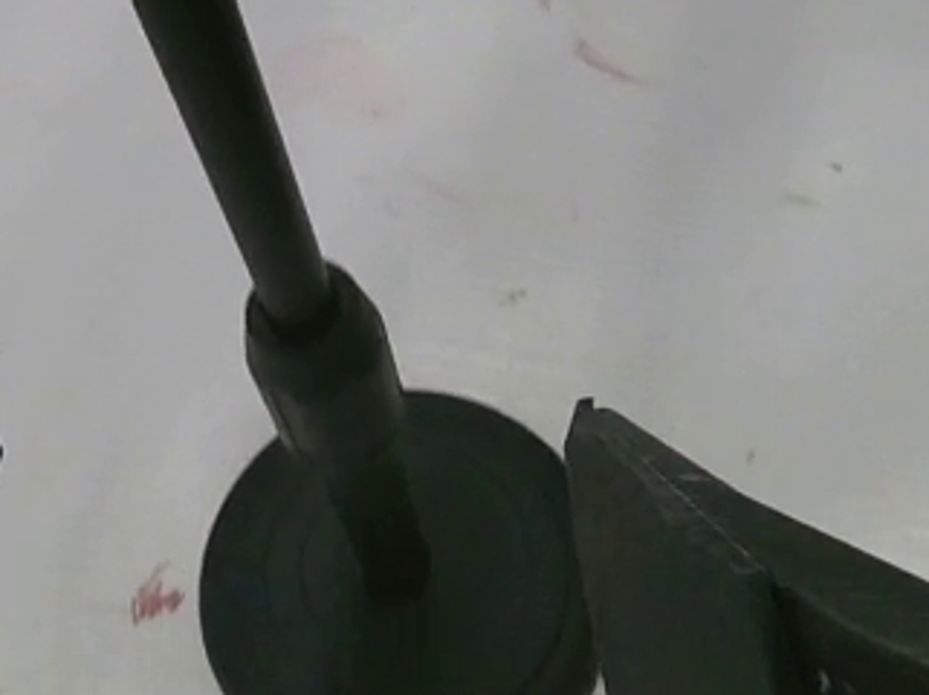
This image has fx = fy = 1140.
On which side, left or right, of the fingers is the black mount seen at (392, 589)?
Right
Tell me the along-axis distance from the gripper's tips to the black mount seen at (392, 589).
4.7 cm
